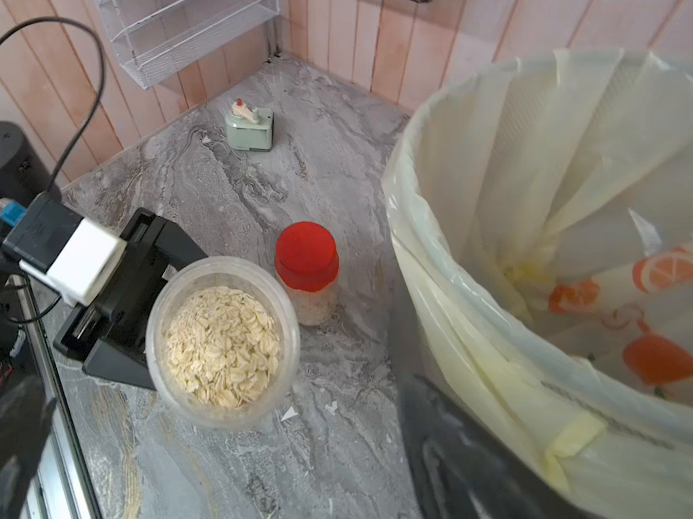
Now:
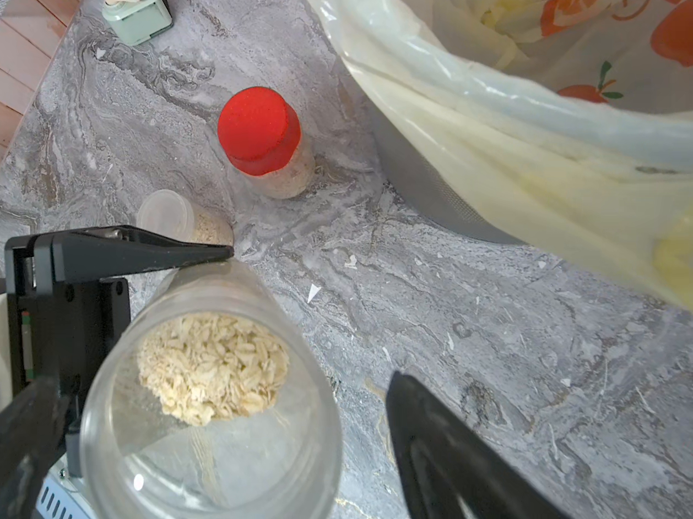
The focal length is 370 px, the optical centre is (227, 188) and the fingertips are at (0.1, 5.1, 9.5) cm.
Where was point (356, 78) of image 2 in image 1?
[396, 251]
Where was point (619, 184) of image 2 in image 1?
[530, 389]
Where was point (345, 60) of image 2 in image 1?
[392, 236]
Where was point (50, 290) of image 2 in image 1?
[148, 247]
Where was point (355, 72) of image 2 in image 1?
[396, 246]
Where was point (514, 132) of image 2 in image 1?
[473, 325]
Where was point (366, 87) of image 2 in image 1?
[400, 259]
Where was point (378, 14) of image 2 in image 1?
[420, 217]
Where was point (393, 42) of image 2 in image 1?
[423, 235]
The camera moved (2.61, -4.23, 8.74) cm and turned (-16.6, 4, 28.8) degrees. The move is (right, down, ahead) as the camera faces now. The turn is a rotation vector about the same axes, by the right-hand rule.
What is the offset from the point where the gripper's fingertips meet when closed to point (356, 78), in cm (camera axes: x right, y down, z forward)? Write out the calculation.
In image 1: (396, 251)
Lens distortion: small, but non-square pixels can throw off triangulation
Estimated depth ~ 16.5 cm
Right of the camera ~ 5.8 cm
Down from the camera ~ -4.6 cm
From the fingertips = (right, down, depth) - fingertips = (5.8, -4.6, 16.5) - (0.1, 5.1, 9.5) = (5.7, -9.7, 7.0) cm
Is that point where the fingertips would close? no
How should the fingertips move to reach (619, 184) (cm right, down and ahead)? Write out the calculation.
In image 1: (530, 389)
Lens distortion: small
With the camera's turn undone = (530, 389) rotated by (16.6, -4, -28.8) degrees = (504, 122)
Disparity in x = 504 - 619 = -115 px
Pixels from centre = 504 - 227 = 277 px
Depth = (focal length * move right - pixels from centre * move ahead) / disparity = (370 * 2.61 - 277 * 8.74) / (-115) = (965.7 - 2420.98) / (-115) = -1455.28 / (-115) = 12.7 cm
Right of the camera = (x - centre x) * depth / focal length = (619 - 227) * 12.7 / 370 = 13.5 cm
Down from the camera = (y - centre y) * depth / focal length = (184 - 188) * 12.7 / 370 = -0.1 cm
From the fingertips = (right, down, depth) - fingertips = (13.5, -0.1, 12.7) - (0.1, 5.1, 9.5) = (13.4, -5.2, 3.2) cm
Is that point where the fingertips would close? no
